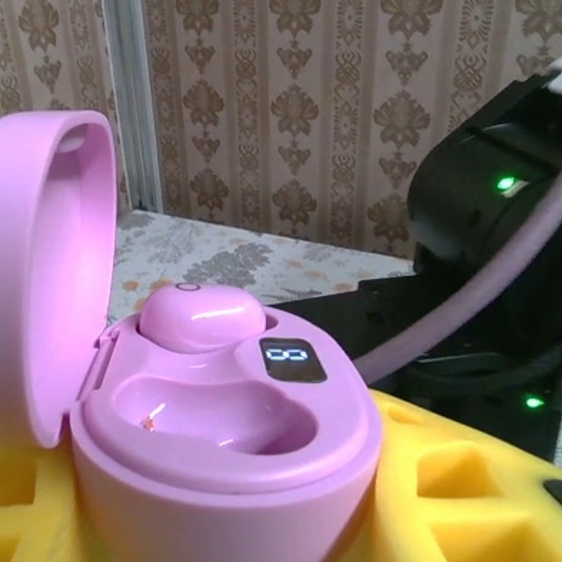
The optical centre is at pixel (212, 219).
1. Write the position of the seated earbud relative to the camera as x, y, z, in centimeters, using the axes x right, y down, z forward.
(-0.4, 1.5, 8.6)
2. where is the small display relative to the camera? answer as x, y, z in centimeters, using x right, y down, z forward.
(1.1, 2.0, 8.0)
